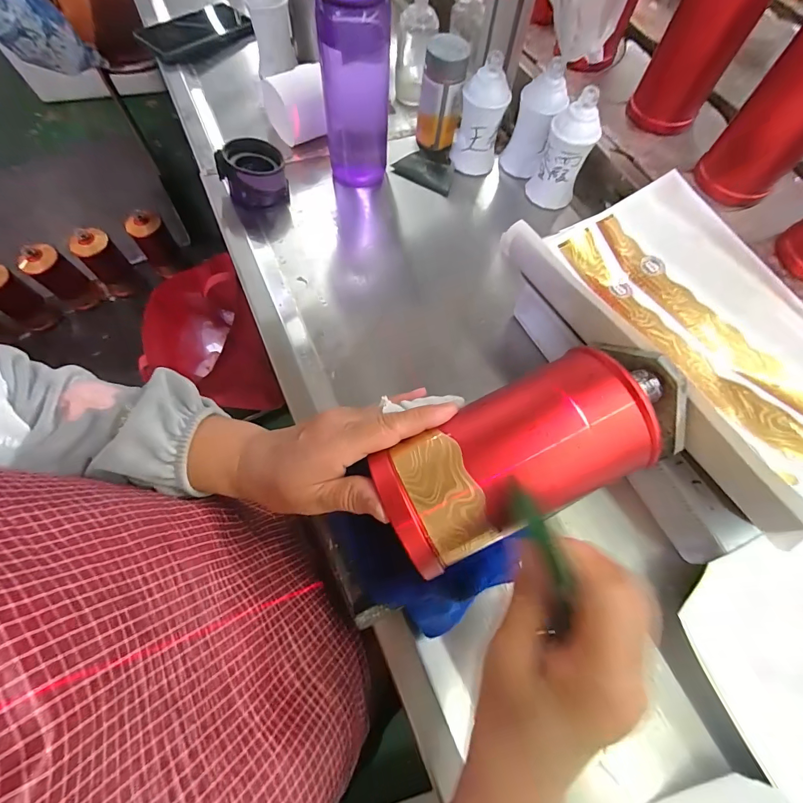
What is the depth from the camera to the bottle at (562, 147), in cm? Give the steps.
Edge pixels: (595, 86), (539, 207)
True span parallel to the image plane ≈ 15.7 cm
Apparent span = √((595 − 539)² + (207 − 86)²) = 133 px
Focal length ≈ 390 px
Distance from the camera = focal length × true span ÷ apparent span = 390 × 15.7 ÷ 133 = 46.0 cm
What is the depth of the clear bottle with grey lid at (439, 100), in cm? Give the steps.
Edge pixels: (452, 33), (430, 152)
True span parallel to the image plane ≈ 15.2 cm
Apparent span = √((452 − 430)² + (152 − 33)²) = 121 px
Distance from the camera = focal length × true span ÷ apparent span = 390 × 15.2 ÷ 121 = 49.0 cm
